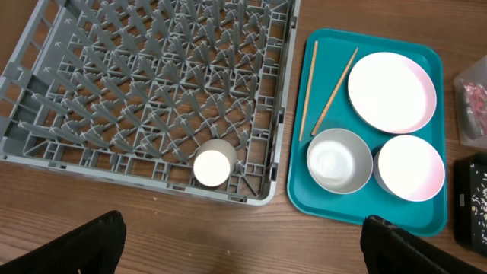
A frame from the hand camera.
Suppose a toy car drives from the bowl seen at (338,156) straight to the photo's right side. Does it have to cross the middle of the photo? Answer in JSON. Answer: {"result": "no"}
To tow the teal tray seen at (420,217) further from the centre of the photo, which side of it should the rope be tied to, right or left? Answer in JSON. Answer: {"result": "right"}
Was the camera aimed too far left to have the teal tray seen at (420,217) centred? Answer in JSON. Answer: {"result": "yes"}
